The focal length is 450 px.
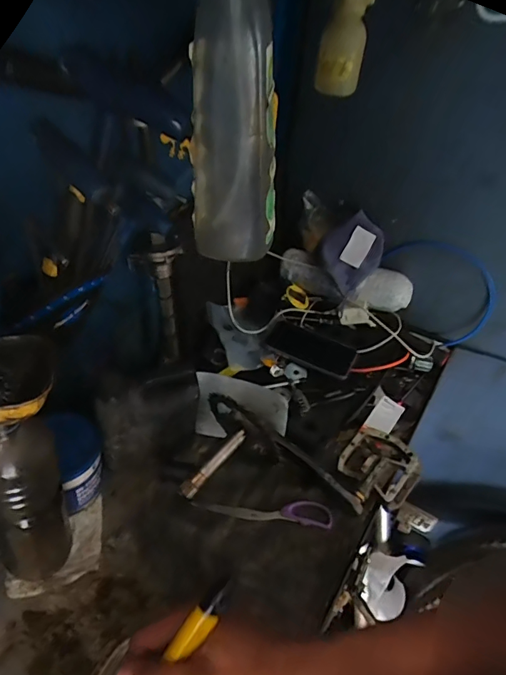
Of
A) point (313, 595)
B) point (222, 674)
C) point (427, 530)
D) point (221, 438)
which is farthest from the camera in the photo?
point (427, 530)

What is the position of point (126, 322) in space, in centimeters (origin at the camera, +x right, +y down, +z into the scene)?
(-18.7, -2.2, 66.0)

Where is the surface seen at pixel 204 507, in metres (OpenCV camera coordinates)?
(-0.067, 0.233, 0.620)

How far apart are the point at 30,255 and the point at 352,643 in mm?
444

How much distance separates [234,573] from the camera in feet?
1.847

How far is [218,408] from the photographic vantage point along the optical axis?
66.7 centimetres

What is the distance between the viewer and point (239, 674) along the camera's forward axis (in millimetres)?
335

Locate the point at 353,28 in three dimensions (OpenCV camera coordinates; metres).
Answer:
(0.089, -0.277, 0.406)

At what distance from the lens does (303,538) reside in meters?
0.601

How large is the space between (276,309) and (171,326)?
0.812 feet

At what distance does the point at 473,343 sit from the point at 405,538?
0.669 m

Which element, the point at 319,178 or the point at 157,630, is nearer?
the point at 157,630

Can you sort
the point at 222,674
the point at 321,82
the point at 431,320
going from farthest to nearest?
1. the point at 431,320
2. the point at 321,82
3. the point at 222,674

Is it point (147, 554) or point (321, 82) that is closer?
point (321, 82)

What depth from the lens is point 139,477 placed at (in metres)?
0.645

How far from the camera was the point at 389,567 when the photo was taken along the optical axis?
3.508 ft

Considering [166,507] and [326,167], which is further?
[326,167]

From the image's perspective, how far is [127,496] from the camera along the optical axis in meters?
0.626

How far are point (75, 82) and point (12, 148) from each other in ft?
0.289

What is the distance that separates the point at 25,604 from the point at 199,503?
232 millimetres

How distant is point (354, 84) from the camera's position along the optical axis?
17.25 inches

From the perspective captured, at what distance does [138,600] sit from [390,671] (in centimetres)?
30.8

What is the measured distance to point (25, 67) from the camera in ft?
1.135
